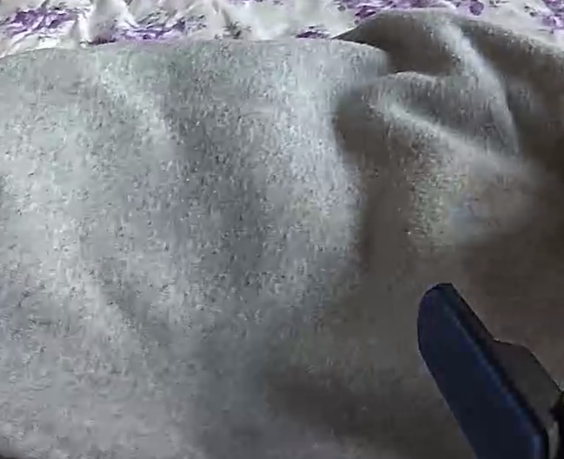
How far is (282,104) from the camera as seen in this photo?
7.16 inches

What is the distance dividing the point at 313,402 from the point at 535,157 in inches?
4.42

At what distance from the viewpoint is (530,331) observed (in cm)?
13.6

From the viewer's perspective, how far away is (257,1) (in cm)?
31.7

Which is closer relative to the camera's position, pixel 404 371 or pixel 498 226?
pixel 404 371

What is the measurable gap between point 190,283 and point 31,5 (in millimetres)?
281

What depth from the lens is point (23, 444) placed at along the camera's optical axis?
12.1cm

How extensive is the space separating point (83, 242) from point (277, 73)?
91 mm

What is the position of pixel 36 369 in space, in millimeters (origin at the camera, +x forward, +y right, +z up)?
(135, -66, -41)

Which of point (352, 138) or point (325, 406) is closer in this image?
point (325, 406)

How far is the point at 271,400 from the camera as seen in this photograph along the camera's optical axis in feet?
0.455

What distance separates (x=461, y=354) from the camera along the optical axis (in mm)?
99

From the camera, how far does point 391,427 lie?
13.0cm

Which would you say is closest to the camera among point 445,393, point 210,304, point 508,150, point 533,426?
point 533,426

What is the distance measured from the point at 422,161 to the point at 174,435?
11.3cm

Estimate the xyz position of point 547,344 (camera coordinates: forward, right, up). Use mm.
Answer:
(133, 73, -34)

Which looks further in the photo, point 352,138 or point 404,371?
point 352,138

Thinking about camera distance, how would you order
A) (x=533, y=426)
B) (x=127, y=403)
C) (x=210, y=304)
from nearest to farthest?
(x=533, y=426), (x=127, y=403), (x=210, y=304)

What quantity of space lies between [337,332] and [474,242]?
4.9 centimetres

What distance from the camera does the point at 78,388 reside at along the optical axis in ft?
0.443

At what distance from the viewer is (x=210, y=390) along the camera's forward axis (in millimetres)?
140

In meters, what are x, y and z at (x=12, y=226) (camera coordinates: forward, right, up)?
(0.138, -0.076, -0.001)

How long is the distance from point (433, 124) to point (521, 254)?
2.25 inches
